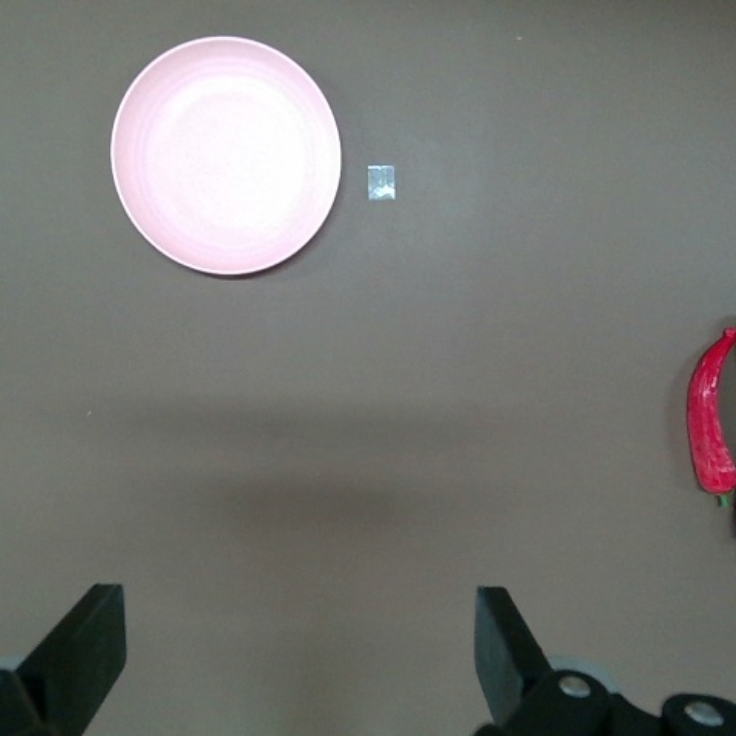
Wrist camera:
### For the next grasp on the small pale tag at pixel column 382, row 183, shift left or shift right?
right

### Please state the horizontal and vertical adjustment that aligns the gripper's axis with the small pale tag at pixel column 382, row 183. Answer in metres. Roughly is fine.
right by 0.05 m, up by 0.20 m

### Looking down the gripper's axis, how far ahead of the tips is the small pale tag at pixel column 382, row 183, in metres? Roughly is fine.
around 0.39 m

